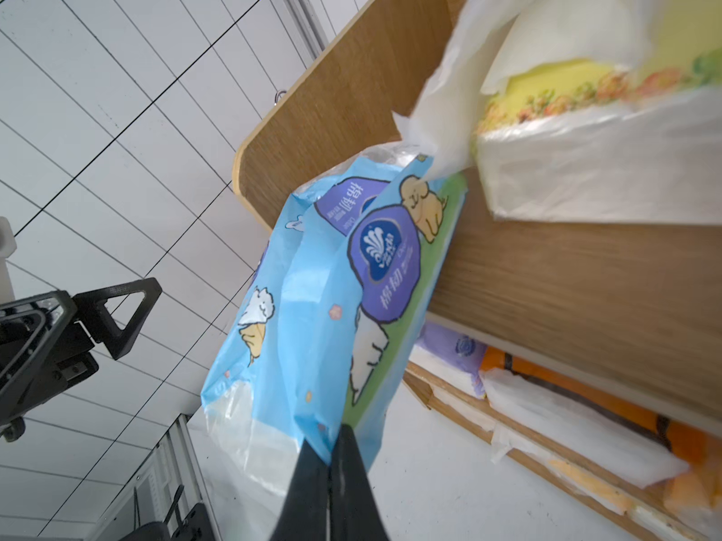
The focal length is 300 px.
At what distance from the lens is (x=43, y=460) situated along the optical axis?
19.45 inches

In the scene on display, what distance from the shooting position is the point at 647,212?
0.122 metres

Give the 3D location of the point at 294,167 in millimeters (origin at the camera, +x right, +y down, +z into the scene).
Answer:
(-45, -64, 197)

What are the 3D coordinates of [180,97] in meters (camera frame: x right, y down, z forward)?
(-0.318, -0.284, 0.500)

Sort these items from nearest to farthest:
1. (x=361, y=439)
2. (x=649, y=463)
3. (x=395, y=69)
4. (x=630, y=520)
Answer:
(x=361, y=439)
(x=649, y=463)
(x=395, y=69)
(x=630, y=520)

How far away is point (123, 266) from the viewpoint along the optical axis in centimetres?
50.4

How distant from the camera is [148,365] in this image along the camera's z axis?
1.894 feet

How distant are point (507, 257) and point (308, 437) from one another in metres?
0.117

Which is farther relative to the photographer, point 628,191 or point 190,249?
point 190,249

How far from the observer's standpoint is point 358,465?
0.247 ft

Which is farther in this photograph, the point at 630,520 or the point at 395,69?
the point at 630,520

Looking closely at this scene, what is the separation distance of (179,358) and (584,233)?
708 mm

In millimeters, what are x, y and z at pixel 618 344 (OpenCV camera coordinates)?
(85, 23, 111)

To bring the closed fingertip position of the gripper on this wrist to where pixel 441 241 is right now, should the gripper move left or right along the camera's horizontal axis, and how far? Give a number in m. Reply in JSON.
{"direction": "right", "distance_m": 0.040}

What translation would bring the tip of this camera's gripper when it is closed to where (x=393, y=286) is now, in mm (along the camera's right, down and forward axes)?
(20, -46, 9)

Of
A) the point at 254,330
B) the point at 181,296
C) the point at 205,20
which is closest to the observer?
the point at 254,330

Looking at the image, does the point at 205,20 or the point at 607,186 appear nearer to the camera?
the point at 607,186

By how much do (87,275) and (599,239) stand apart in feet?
2.155

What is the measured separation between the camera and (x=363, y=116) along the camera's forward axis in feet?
0.759

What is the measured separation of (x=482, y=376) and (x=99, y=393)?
67.7 cm

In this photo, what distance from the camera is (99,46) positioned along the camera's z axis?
41.1 cm

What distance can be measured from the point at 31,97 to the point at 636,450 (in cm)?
70.4

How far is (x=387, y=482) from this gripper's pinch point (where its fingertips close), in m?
0.383

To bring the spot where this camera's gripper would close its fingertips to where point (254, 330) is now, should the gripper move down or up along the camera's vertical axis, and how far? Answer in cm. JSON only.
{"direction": "up", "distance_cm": 2.9}

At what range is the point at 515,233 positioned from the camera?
15.5 cm

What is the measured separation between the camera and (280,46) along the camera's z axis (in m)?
0.594

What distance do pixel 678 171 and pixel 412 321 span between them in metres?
0.095
